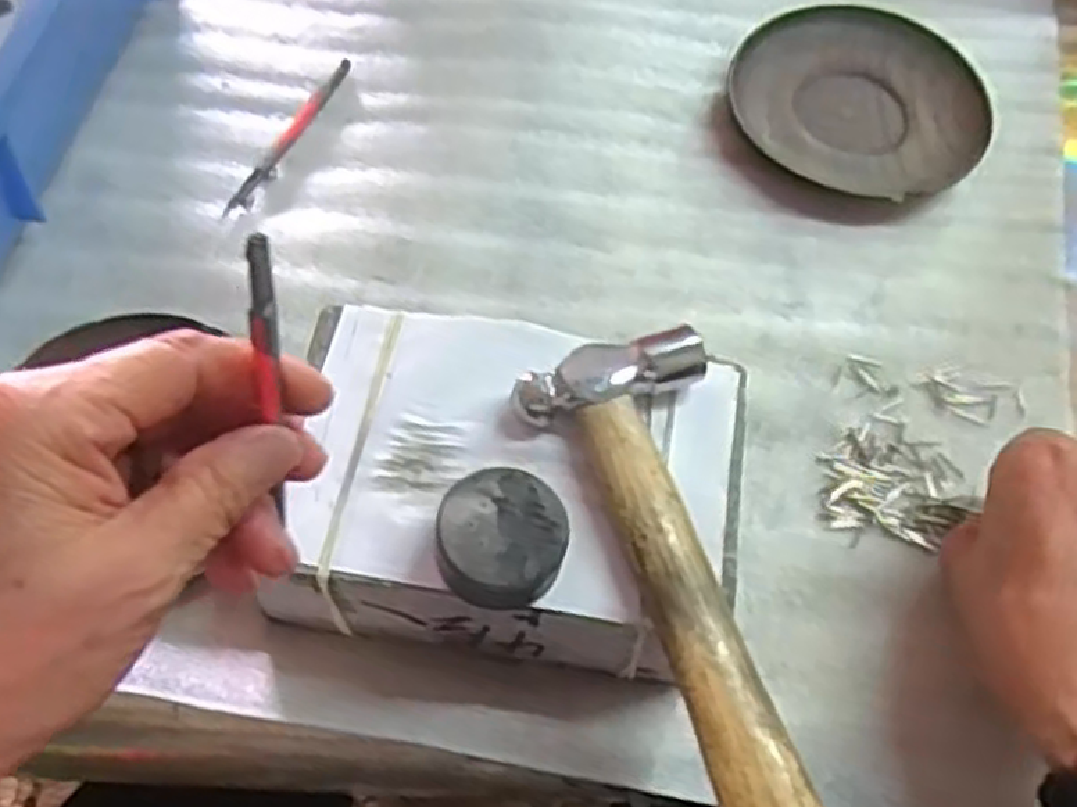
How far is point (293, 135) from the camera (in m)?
0.474
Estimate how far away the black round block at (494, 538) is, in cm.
30.5
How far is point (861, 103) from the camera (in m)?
0.476
